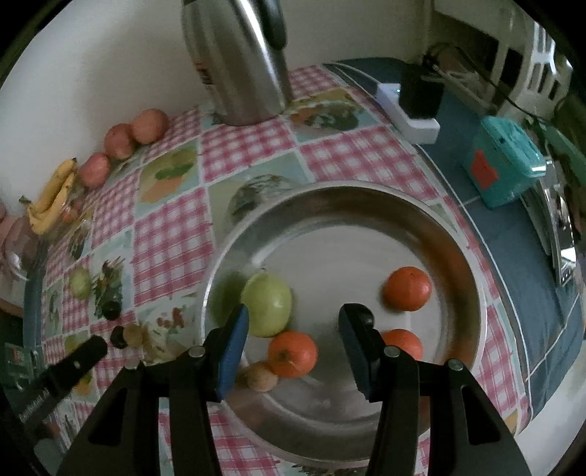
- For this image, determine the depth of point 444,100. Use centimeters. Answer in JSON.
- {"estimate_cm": 26.3}
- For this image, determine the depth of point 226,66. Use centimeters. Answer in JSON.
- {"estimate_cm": 20.1}
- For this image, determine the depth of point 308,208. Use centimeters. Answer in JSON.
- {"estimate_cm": 19.7}
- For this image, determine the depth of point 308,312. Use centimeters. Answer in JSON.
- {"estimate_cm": 18.5}
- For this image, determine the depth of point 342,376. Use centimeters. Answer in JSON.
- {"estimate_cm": 16.0}
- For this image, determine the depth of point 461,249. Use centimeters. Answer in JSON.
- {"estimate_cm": 14.5}
